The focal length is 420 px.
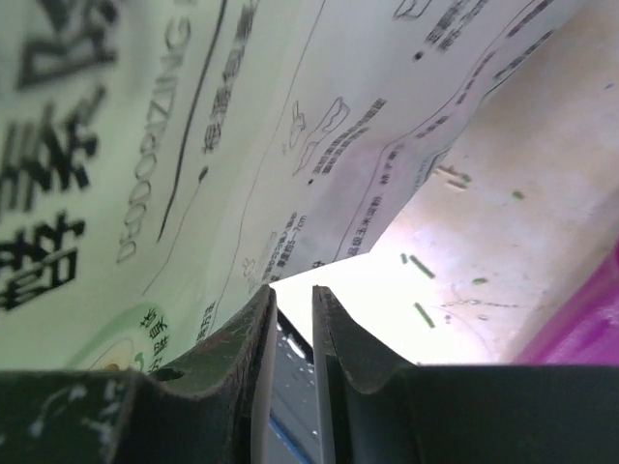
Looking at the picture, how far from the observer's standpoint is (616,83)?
138 millimetres

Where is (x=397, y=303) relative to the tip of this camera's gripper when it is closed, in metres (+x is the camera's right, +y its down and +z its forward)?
(0.049, 0.014, 0.058)

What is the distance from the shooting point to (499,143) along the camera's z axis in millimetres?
163

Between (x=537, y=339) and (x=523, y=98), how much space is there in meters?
0.093

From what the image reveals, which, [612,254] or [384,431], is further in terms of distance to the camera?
[612,254]

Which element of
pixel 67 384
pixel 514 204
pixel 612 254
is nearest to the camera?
pixel 67 384

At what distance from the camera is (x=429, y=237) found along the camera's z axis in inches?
7.43

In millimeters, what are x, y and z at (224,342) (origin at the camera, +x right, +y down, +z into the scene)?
(-19, 25, 92)

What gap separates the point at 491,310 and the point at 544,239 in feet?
0.127

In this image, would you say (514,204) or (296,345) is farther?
(296,345)

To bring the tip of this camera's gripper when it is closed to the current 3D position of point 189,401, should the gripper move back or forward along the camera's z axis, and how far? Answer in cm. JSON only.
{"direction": "back", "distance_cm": 10.5}

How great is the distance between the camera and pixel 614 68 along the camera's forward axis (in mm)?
138

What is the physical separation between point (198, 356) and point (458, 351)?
14.9 cm

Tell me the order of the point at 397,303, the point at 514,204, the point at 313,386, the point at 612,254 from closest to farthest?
1. the point at 612,254
2. the point at 514,204
3. the point at 397,303
4. the point at 313,386

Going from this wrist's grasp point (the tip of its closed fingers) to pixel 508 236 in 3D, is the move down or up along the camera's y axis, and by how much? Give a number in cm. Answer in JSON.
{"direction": "up", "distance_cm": 2.0}

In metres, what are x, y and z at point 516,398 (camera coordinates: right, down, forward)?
(0.016, 0.013, 0.033)

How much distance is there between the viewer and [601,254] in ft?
0.506

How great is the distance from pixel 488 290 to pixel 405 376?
157mm

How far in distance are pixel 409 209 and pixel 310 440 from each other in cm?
16.7

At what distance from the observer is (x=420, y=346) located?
8.13 inches

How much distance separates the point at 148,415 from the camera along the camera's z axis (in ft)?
0.132

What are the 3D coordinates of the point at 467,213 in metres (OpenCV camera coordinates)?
(0.067, -0.008, 0.177)

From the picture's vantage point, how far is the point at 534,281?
17.0cm

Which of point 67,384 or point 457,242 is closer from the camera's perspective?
point 67,384

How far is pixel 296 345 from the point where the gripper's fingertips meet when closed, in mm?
113

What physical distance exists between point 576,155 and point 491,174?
0.029 m

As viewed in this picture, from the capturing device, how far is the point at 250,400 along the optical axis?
9.6 cm
